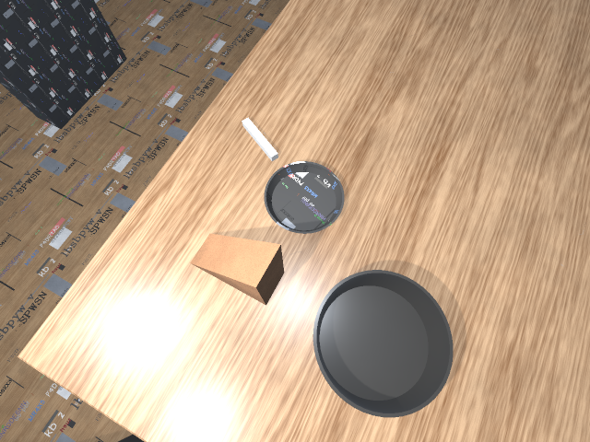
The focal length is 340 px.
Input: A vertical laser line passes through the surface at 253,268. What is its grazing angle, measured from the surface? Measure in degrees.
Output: Around 43°.
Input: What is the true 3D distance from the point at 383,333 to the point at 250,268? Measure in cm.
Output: Around 16.8 cm.
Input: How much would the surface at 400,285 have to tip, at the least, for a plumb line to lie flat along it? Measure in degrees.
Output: Around 9°.
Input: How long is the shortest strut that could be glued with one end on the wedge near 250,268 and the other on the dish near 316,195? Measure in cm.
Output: Around 4.3 cm.
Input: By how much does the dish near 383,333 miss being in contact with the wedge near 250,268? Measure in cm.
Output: Around 5.2 cm.
